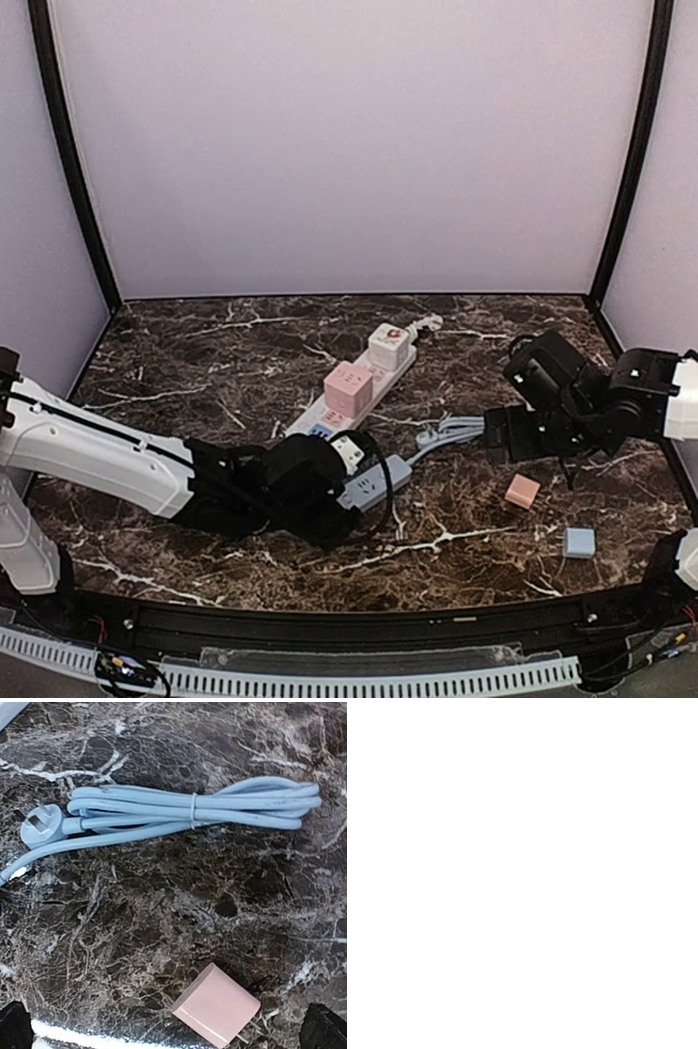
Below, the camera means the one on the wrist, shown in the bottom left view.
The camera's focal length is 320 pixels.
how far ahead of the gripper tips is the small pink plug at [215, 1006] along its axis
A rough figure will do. 7 cm
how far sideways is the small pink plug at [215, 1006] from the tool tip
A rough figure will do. right: 3 cm
